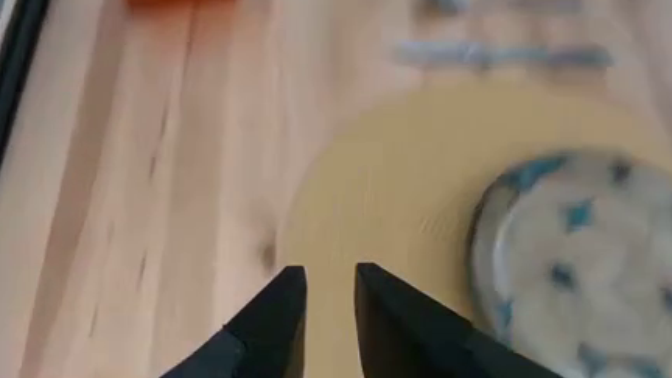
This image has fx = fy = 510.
Compute the depth of pixel 626,341 in camera coordinates.
a) 37.9 centimetres b) 67.5 centimetres
a
Compute the depth of pixel 2,192 in camera coordinates.
a) 37.7 centimetres b) 101.9 centimetres c) 62.0 centimetres
a
If I drew a straight line from pixel 585,238 to pixel 2,192, how long would it be?
a) 75.3 centimetres b) 46.5 centimetres
b
Estimate the camera's range to pixel 585,238.
a) 59.8 centimetres b) 41.5 centimetres c) 86.2 centimetres
b
Please give distance of pixel 433,251 from pixel 61,265.
a) 48.5 centimetres b) 28.5 centimetres c) 82.7 centimetres
b
what depth is pixel 433,251 at
a) 40.2 centimetres b) 65.7 centimetres c) 175.0 centimetres d) 107.2 centimetres
a
What depth would a depth sensor at the camera report for pixel 61,265?
a) 35.8 centimetres b) 71.2 centimetres c) 18.0 centimetres
a
